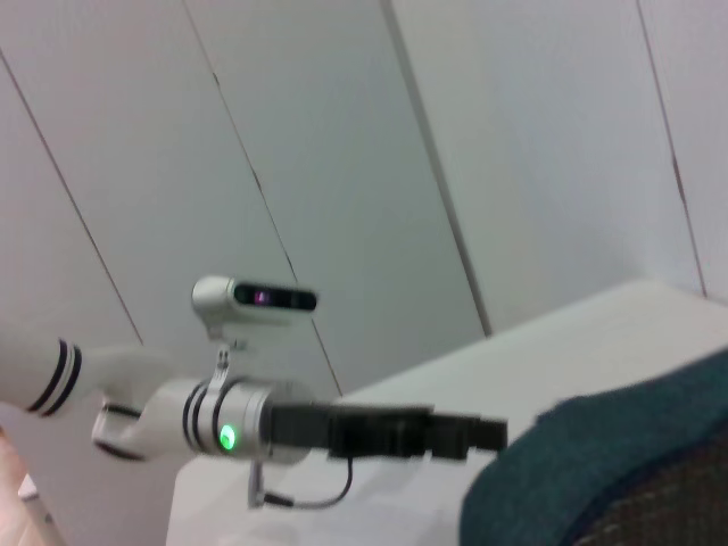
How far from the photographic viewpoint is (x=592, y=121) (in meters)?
0.758

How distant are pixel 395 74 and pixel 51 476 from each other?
1.148 m

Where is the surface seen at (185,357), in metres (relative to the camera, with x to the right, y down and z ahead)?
(-0.402, 0.178, 1.493)

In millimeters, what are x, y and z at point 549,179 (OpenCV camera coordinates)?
(236, -128, 917)

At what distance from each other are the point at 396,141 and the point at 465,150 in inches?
10.87

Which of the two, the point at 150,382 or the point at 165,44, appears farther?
the point at 165,44

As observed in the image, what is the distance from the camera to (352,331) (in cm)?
152.9

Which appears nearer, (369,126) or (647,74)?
(647,74)

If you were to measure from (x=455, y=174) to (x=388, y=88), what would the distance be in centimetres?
25.3

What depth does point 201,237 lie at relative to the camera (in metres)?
1.425

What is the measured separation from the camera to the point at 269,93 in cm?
136.6

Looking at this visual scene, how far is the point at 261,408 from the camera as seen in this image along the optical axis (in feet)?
1.569

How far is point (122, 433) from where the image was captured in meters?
0.538

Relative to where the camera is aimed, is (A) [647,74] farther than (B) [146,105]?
No

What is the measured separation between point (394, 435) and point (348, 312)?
1.081 meters

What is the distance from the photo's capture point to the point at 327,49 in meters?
1.359

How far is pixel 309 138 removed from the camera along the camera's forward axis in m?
1.401

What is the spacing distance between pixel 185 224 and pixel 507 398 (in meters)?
0.912

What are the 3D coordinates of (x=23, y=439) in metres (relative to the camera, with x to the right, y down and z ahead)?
(-0.755, 0.357, 1.507)

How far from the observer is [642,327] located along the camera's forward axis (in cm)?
75.1

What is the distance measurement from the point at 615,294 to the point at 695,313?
0.136 m
